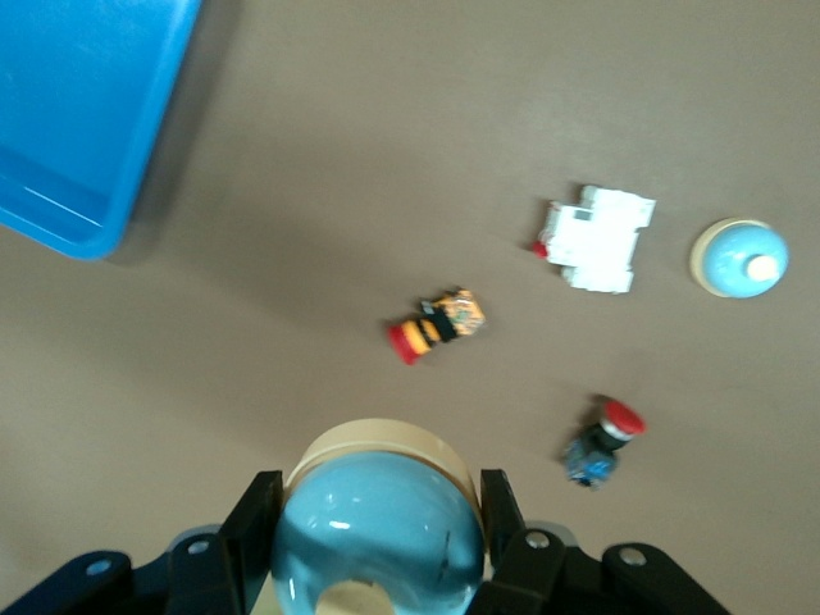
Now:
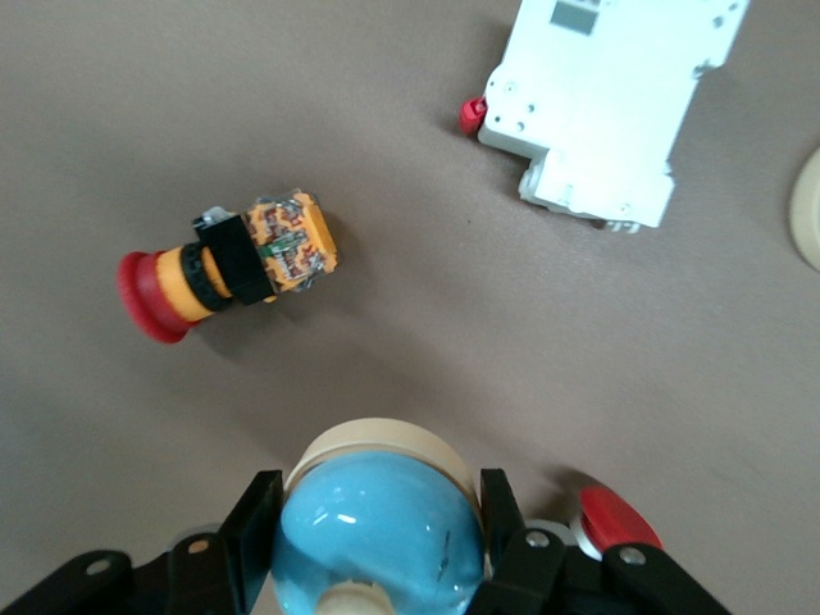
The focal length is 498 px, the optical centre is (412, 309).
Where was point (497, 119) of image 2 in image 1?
[553, 258]
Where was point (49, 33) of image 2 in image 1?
[332, 228]
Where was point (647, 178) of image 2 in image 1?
[620, 273]
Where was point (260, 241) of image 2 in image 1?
[451, 316]
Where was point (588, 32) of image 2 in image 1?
[589, 220]
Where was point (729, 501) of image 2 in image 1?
[677, 400]
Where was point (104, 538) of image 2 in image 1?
hidden
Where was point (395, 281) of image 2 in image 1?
[506, 319]
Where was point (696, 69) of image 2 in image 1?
[636, 229]
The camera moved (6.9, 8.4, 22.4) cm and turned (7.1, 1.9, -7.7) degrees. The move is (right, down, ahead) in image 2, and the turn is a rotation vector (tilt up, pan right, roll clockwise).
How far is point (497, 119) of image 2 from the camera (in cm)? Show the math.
Same point in image 1: (553, 258)
Lens distortion: small
With the camera's turn undone = (553, 258) rotated by (-7.1, -1.9, 7.7) degrees = (536, 338)
Parallax in y = 338 − 119 = 219 px
Pixels from centre = 338 − 309 = 29 px
Depth = (focal length × move down − pixels from centre × move ahead) / parallax = (498 × 8.4 − 29 × 22.4) / 219 = (4183.2 − 649.6) / 219 = 3533.6 / 219 = 16.1 cm
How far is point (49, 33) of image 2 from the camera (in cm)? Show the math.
Same point in image 1: (332, 228)
Lens distortion: small
With the camera's turn undone = (332, 228) rotated by (-7.1, -1.9, 7.7) degrees = (324, 279)
Parallax in x = 324 − 49 = 275 px
Pixels from centre = 324 − 412 = -88 px
Depth = (focal length × move right − pixels from centre × move ahead) / parallax = (498 × 6.9 − (-88) × 22.4) / 275 = (3436.2 − (-1971.2)) / 275 = 5407.4 / 275 = 19.7 cm
